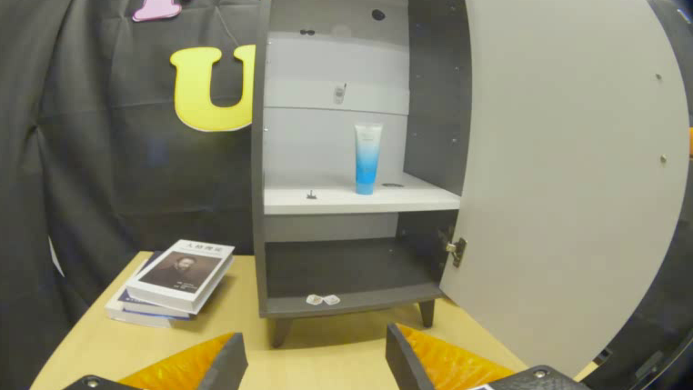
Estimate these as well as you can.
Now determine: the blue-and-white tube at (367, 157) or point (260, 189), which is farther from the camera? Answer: The blue-and-white tube at (367, 157)
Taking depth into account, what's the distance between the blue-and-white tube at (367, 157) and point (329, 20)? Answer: Roughly 47.0 cm
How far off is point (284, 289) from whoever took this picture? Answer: Roughly 56.6 cm
